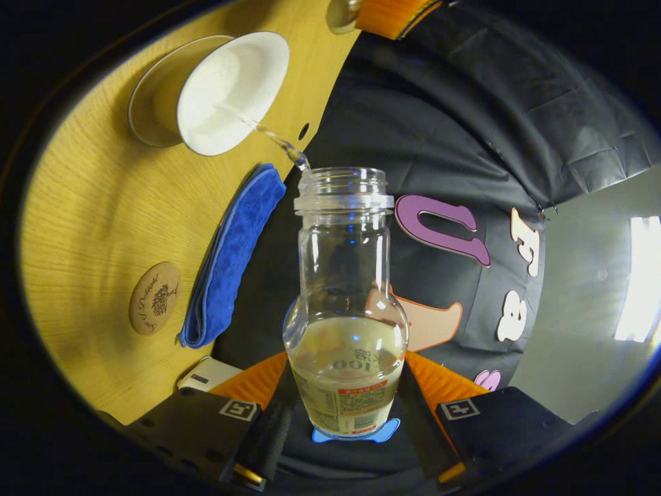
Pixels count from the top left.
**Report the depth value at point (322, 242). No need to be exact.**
9 cm.

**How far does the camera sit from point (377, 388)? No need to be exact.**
The depth is 8 cm.

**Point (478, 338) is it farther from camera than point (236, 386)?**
yes

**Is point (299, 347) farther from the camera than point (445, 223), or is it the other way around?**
Looks like point (445, 223).

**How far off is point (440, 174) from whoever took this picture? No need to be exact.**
The depth is 71 cm.

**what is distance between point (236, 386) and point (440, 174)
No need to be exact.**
Close to 86 cm.

